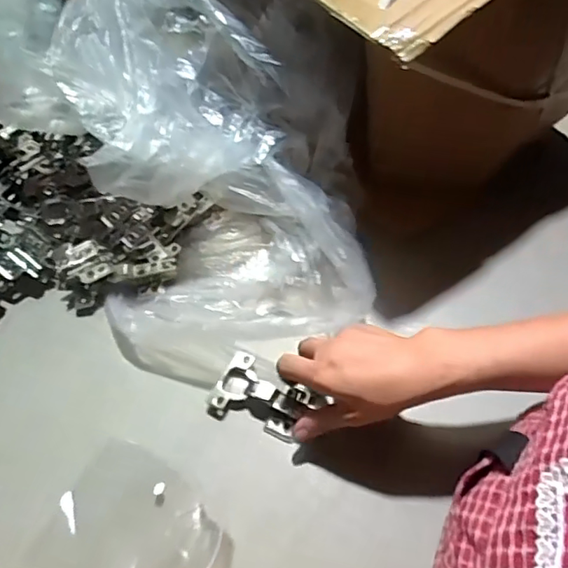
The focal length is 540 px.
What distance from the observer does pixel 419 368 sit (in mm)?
426

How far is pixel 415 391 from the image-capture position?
42.7cm

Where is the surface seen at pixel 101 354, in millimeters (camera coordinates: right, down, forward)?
(-186, 72, 592)

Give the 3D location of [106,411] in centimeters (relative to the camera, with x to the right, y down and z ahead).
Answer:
(-16.8, 12.2, 55.4)

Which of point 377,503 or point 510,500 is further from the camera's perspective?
point 377,503

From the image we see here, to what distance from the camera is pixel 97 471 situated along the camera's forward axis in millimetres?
520

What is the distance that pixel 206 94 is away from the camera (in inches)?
23.87

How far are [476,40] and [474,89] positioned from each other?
70 mm

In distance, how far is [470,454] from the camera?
49.0 cm

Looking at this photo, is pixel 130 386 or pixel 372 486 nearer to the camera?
pixel 372 486

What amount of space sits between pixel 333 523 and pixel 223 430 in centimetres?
13.2

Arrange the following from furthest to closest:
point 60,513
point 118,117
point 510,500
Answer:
point 118,117 → point 60,513 → point 510,500

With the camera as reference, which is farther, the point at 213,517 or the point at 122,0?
the point at 122,0

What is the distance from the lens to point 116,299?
613 millimetres

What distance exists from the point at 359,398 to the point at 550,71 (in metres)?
0.40

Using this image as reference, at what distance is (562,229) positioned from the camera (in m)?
0.64

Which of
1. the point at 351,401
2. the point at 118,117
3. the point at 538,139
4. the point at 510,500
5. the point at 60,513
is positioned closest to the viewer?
the point at 510,500

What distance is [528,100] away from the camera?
0.56 m

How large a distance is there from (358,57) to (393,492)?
420 millimetres

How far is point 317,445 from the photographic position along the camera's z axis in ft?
1.69

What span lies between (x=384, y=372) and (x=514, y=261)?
0.28 meters

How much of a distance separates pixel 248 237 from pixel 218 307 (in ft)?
0.36

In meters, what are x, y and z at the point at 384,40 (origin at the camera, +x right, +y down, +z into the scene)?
(0.085, -0.202, 0.435)
